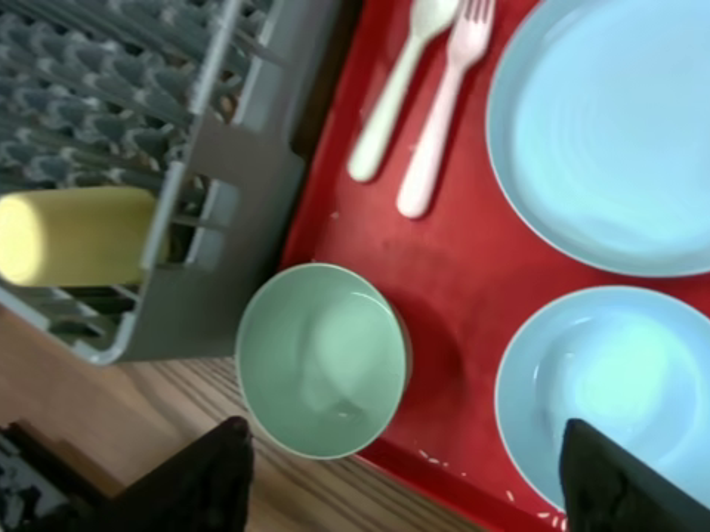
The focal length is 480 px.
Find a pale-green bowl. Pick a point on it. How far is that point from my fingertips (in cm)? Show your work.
Where the fingertips would meet: at (404, 440), depth ≈ 9.5 cm
Pale-green bowl: at (323, 346), depth ≈ 34.2 cm
Forward = object depth − fingertip depth = 34.2 − 9.5 = 24.7 cm
Right of the fingertips ≈ -5.8 cm
Down from the fingertips ≈ 2.3 cm
Total distance = √(forward² + right² + down²) = √(24.7² + (-5.8)² + 2.3²) = 25.5 cm
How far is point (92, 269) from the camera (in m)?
0.309
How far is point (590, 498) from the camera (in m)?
0.080
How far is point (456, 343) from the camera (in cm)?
31.0
